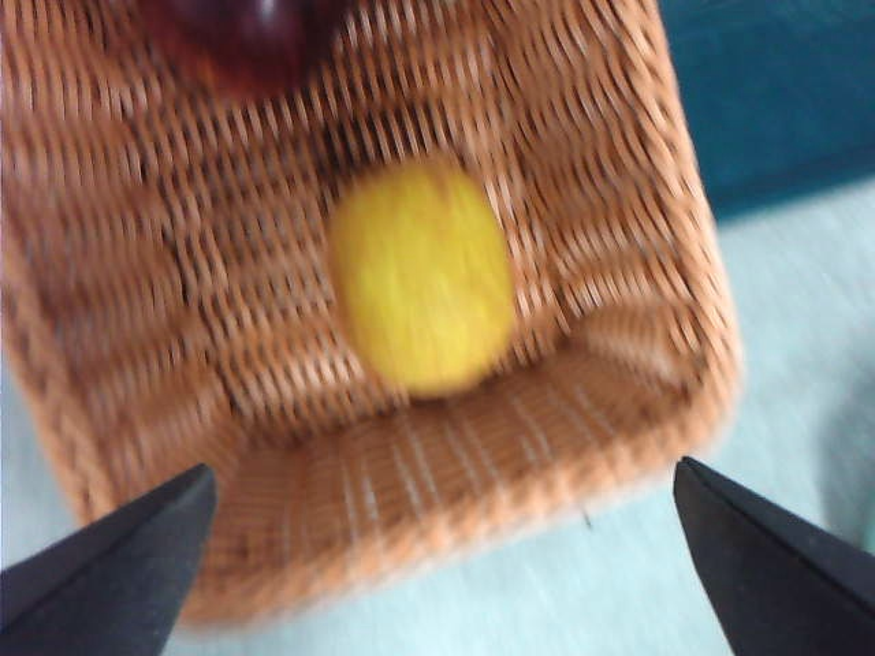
Hey, is the basket at pixel [174, 342] more than 8.3 inches away from the gripper's fingertips if you measure in a straight line?
No
Tell me whether the basket at pixel [174, 342] needs to go down or up in the image to reach the red apple at pixel [241, 47].
Up
Which direction should the gripper move sideways to give the red apple at pixel [241, 47] a wide berth?
Right
